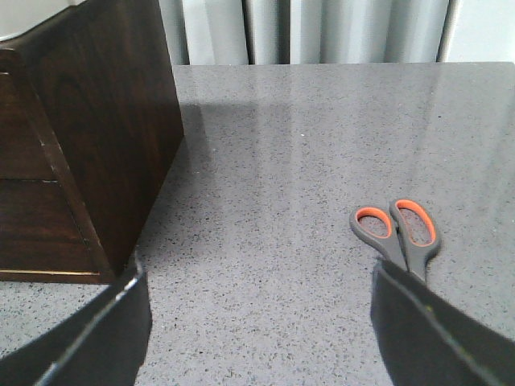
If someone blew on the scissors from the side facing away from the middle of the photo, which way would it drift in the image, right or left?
left

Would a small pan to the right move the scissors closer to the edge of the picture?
no

